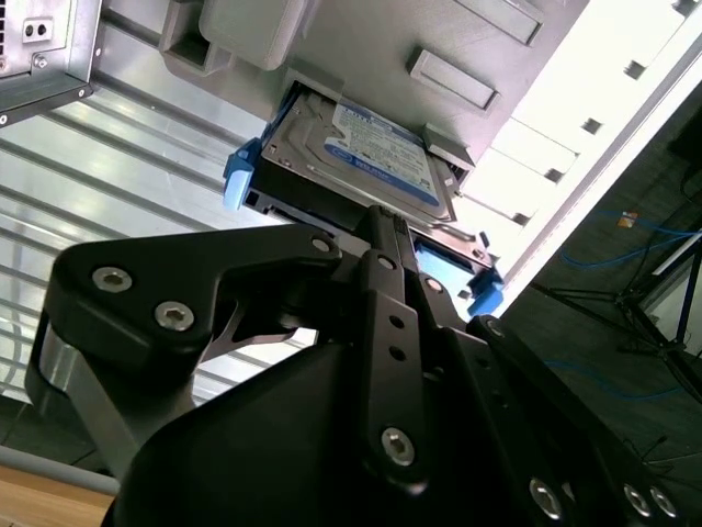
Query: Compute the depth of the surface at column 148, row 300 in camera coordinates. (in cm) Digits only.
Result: 7.4
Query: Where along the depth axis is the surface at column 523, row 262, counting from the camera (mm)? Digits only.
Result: 355
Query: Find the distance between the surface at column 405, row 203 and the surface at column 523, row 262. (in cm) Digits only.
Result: 21.3
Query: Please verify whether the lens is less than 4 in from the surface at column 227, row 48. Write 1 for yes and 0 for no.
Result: 0
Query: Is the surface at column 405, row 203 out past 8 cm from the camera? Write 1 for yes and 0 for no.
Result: 1
